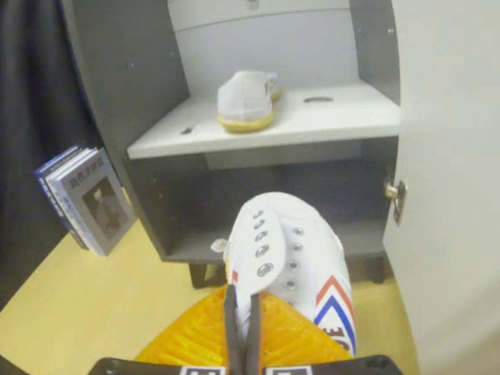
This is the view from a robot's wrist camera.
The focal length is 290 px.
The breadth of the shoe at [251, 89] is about 0.059 metres.
